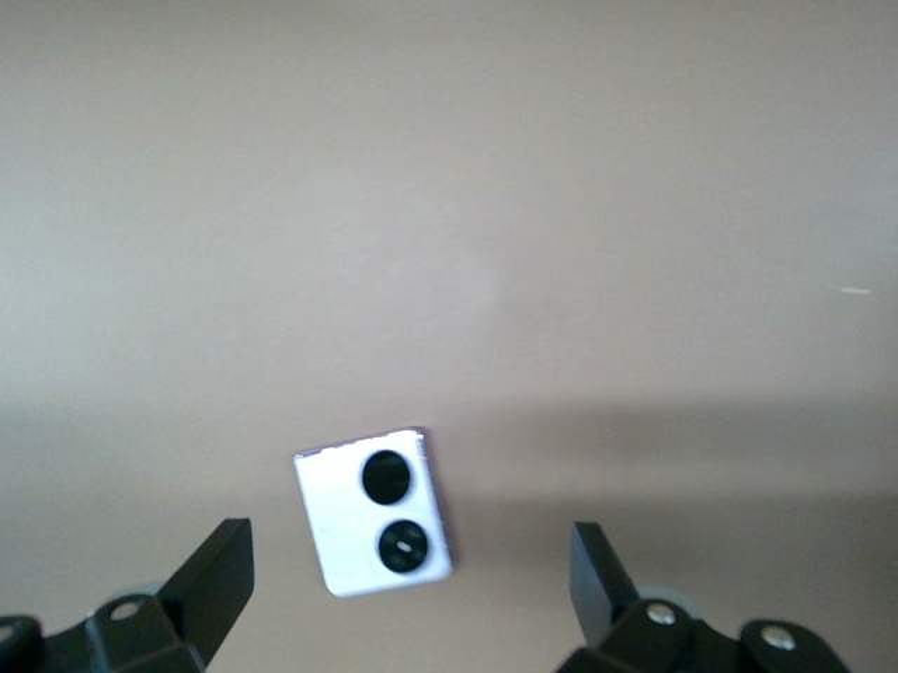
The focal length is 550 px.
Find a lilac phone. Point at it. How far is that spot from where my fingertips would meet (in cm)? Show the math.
Where the fingertips would meet: pixel (416, 536), depth ≈ 16.4 cm
Lilac phone: pixel (373, 512), depth ≈ 31.0 cm
Forward = object depth - fingertip depth = 31.0 - 16.4 = 14.6 cm
Right of the fingertips ≈ -3.4 cm
Down from the fingertips ≈ 4.0 cm
Distance = √(forward² + right² + down²) = √(14.6² + (-3.4)² + 4.0²) = 15.5 cm
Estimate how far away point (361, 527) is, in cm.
31.1
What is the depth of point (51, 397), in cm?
35.4
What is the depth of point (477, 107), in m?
0.315
